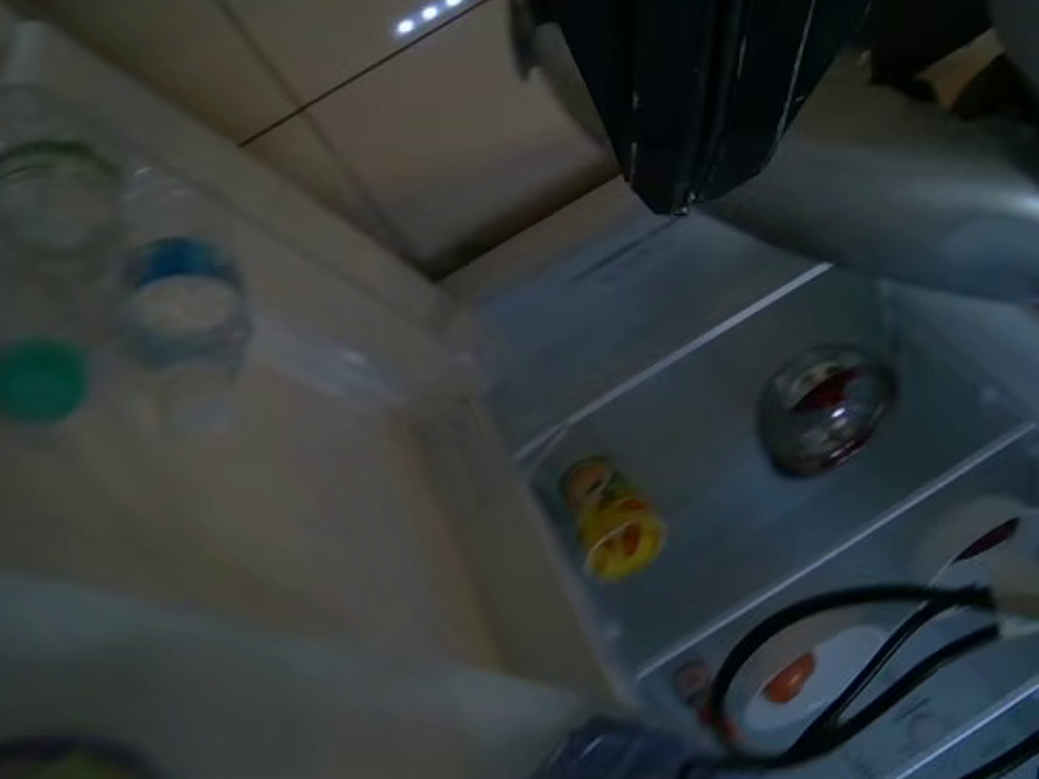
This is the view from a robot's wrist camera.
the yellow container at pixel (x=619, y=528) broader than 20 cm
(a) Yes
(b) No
b
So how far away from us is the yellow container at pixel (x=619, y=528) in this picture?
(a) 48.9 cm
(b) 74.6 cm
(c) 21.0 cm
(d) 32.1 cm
b
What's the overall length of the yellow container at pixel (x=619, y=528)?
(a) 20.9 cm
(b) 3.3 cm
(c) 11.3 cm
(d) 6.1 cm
c
